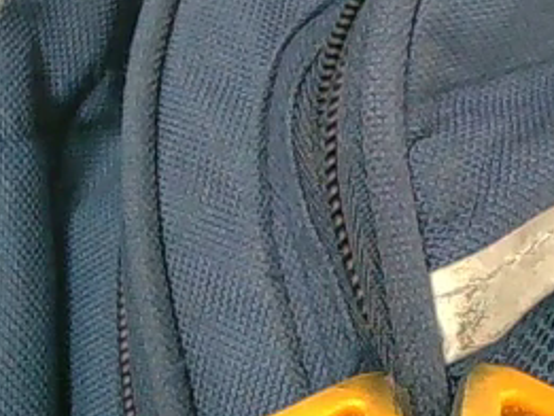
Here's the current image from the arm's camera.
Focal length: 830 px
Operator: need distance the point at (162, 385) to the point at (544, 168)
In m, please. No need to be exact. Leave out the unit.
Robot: 0.06
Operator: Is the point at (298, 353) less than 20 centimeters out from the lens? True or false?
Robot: True
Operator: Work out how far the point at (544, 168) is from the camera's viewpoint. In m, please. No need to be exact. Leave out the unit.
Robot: 0.11
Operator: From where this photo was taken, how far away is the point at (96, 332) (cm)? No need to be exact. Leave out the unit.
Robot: 15
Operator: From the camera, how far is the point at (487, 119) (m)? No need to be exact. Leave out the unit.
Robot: 0.11
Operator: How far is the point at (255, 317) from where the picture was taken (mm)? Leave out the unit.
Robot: 118
